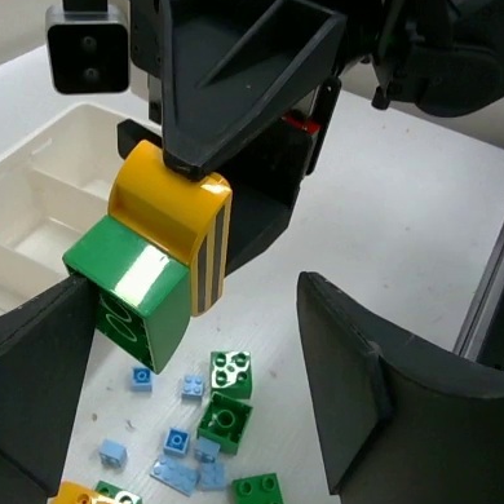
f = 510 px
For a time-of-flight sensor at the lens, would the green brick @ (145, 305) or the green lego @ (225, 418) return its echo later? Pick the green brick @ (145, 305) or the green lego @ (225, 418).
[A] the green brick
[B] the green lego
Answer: [B]
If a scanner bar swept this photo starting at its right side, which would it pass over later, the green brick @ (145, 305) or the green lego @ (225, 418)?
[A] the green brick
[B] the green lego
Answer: [A]
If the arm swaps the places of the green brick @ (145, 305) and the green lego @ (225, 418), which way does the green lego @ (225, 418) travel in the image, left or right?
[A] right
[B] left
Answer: [B]
